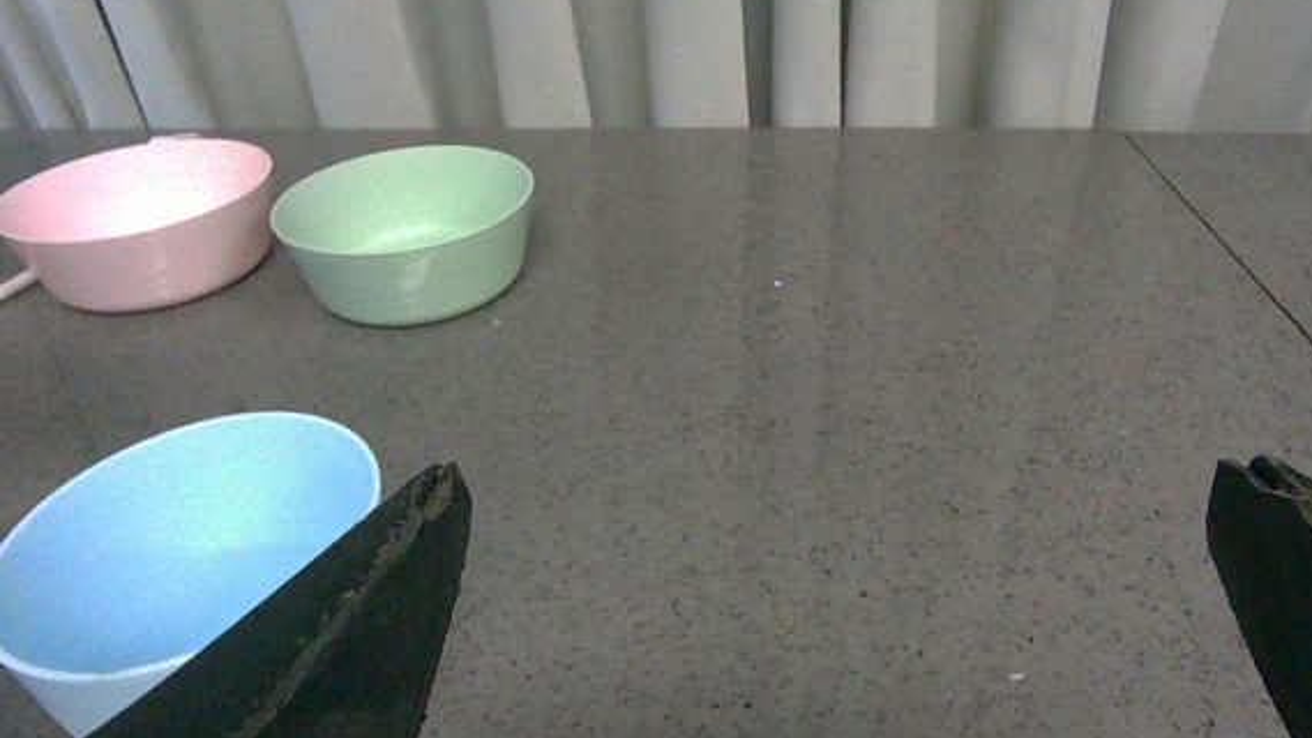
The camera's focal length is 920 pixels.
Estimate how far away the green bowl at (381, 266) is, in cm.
40.6
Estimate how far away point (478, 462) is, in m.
0.34
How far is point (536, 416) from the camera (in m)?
0.36
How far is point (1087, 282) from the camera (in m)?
0.45
